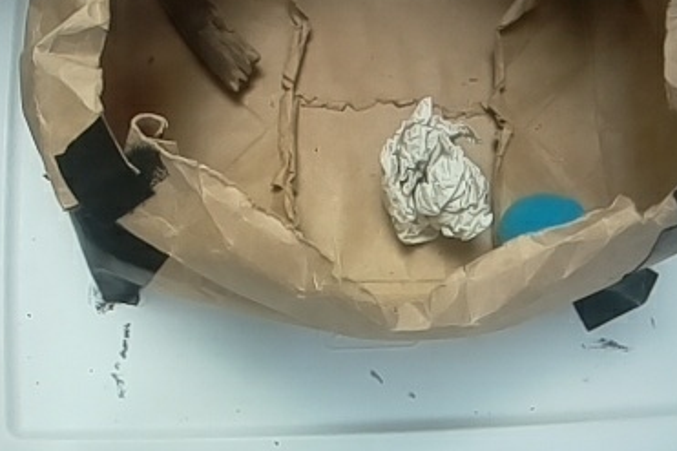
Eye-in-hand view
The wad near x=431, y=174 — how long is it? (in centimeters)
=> 6.0 centimetres
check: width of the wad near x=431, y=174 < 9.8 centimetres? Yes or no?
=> Yes
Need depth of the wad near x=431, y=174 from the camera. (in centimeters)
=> 26.6 centimetres
